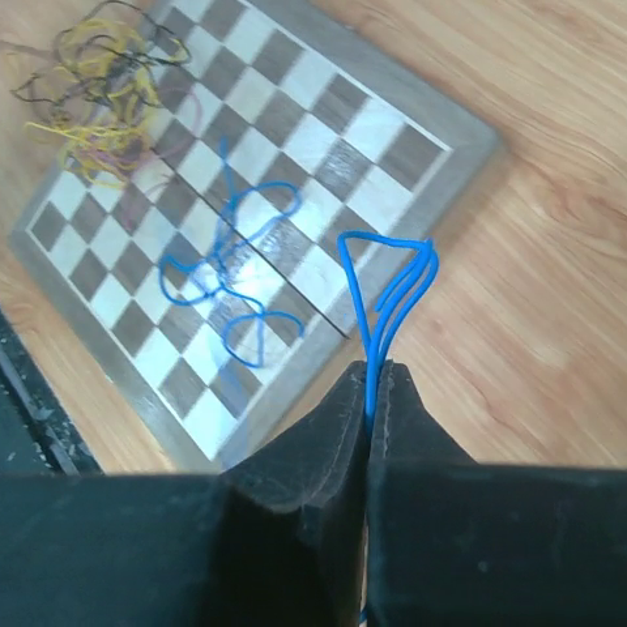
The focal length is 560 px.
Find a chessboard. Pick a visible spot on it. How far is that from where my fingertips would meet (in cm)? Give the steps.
Where the fingertips would meet: at (370, 378), depth ≈ 14.9 cm
Chessboard: at (327, 123), depth ≈ 34.7 cm
Ahead = object depth − fingertip depth = 34.7 − 14.9 = 19.8 cm
Right of the fingertips ≈ -3.5 cm
Down from the fingertips ≈ -13.4 cm
Straight-line distance = √(ahead² + right² + down²) = √(19.8² + (-3.5)² + (-13.4)²) = 24.2 cm
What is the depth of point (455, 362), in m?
0.329
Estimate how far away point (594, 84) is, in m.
0.313
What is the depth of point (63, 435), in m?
0.449
